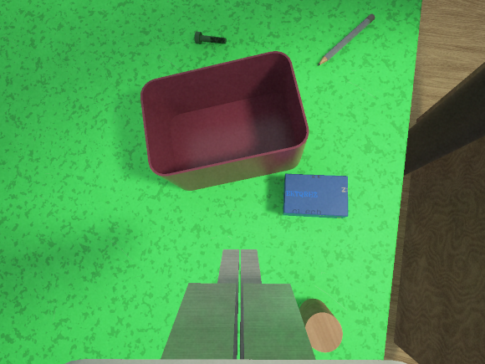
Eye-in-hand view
Query: please estimate depth for the pencil at (347, 38)
No need to be exact. Reply in plain English.
Result: Looks like 363 millimeters.
Query: please estimate depth for the bin at (225, 121)
No need to be exact. Reply in plain English.
Result: Looks like 364 millimeters.
Query: please estimate depth for the box at (315, 195)
No need to be exact. Reply in plain English.
Result: Looks like 304 millimeters.
Query: please estimate depth for the point at (435, 41)
No need to be exact. Reply in plain English.
Result: Looks like 1093 millimeters.
